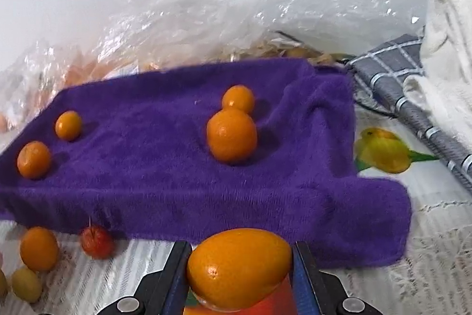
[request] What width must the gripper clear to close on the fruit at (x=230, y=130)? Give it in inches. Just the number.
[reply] 1.5
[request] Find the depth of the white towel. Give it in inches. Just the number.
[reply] 6.9
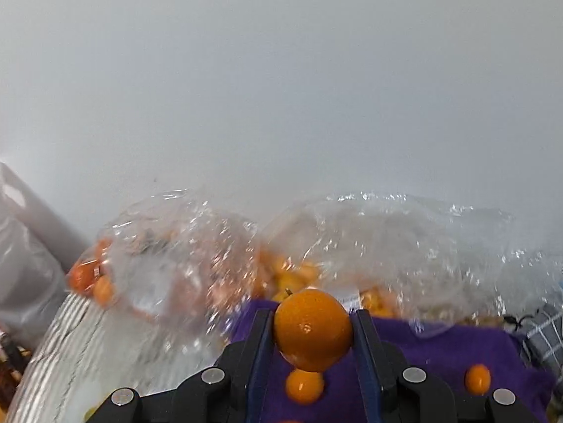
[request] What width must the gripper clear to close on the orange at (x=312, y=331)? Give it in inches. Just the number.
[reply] 1.1
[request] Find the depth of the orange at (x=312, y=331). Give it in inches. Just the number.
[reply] 4.1
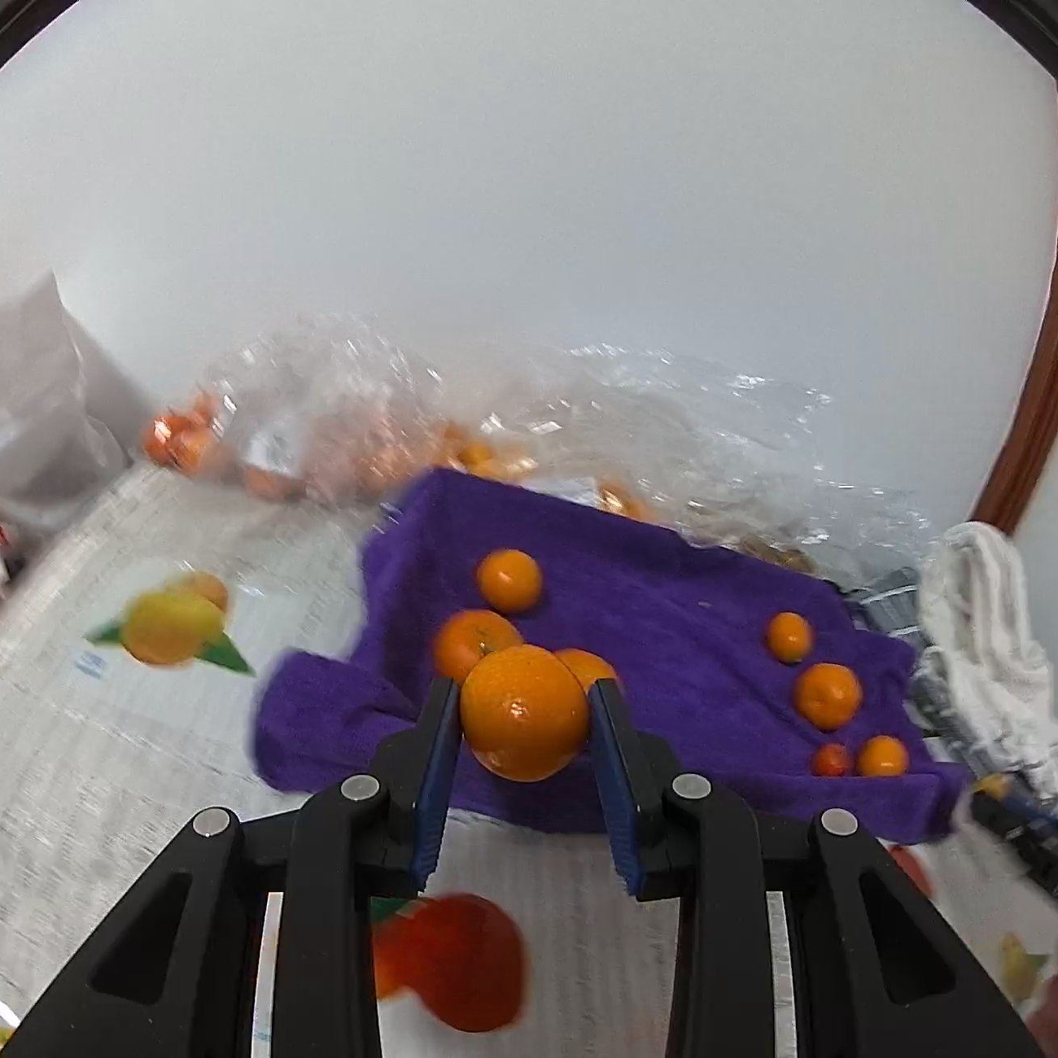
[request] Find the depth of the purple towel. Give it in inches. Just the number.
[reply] 12.6
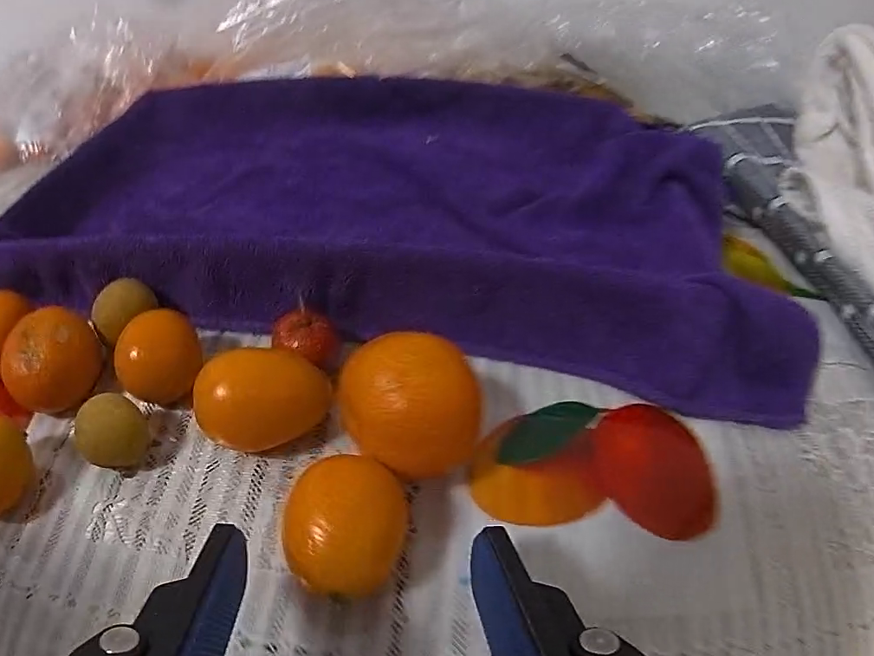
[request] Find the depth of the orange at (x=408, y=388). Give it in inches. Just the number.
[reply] 5.3
